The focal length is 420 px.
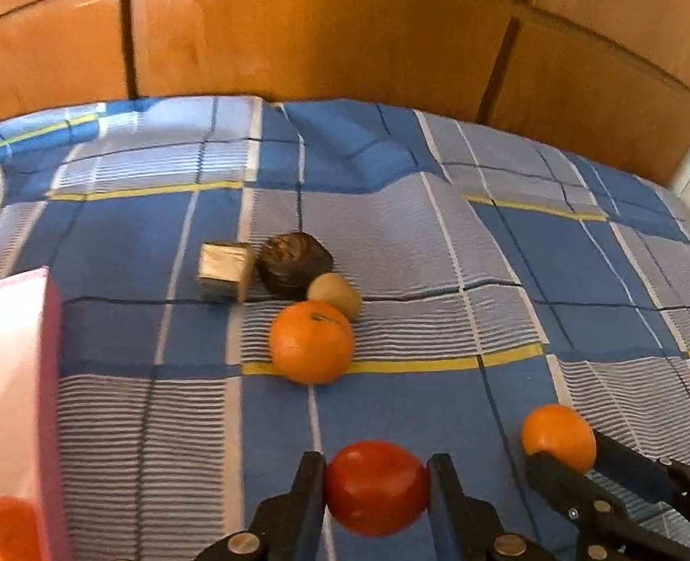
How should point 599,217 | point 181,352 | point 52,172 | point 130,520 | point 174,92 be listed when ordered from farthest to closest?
point 174,92 → point 599,217 → point 52,172 → point 181,352 → point 130,520

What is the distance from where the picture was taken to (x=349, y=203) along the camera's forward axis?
302mm

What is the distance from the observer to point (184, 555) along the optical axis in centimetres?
12.8

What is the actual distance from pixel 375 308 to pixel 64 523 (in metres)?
0.193

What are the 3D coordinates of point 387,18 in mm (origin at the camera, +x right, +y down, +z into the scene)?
(37, -268, 359)

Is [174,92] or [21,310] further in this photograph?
[174,92]

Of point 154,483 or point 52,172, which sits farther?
point 52,172

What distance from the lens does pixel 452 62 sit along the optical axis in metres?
0.399

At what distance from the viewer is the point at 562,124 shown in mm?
458

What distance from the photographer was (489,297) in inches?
9.19

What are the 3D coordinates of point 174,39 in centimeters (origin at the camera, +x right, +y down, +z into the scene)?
(-17.0, -24.7, 34.0)

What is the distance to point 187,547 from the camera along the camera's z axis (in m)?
0.130

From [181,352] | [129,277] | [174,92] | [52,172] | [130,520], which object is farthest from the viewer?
[174,92]

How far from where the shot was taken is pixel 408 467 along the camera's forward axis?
103mm

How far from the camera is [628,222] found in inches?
14.38

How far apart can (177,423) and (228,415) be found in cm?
2.4

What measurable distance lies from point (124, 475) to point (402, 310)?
16.8cm

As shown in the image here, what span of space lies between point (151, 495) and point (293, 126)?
30.7 cm

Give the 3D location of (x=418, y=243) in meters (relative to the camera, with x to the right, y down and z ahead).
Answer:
(0.047, -0.025, 0.267)

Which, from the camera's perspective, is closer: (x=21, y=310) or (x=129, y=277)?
(x=21, y=310)

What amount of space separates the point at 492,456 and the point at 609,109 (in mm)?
501

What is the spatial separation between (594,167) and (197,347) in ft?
1.531

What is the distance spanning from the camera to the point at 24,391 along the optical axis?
0.499 ft
